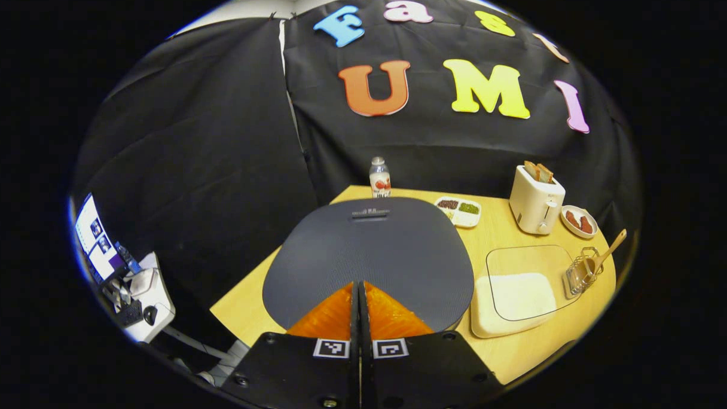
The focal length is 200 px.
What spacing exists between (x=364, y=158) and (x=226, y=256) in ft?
2.560

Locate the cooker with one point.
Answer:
(367, 255)

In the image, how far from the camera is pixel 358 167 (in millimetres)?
760

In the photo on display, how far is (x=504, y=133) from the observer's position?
501mm

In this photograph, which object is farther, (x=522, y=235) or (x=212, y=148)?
(x=212, y=148)

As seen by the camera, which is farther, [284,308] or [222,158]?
[222,158]

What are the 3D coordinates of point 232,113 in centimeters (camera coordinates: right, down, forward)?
(-54.6, -43.7, 56.7)

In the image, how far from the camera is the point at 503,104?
0.452 meters

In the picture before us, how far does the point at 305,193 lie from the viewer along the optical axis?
3.305 ft

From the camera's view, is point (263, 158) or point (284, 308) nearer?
point (284, 308)

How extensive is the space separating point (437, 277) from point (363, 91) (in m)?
0.774

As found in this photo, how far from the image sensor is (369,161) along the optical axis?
73.1cm

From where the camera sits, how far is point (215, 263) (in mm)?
617

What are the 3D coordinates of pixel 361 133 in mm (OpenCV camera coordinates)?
(-8, -323, 712)

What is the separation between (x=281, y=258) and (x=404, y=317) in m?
0.152

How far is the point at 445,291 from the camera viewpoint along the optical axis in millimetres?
131

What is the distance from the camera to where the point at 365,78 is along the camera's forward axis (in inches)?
24.03

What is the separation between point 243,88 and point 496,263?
110.1cm
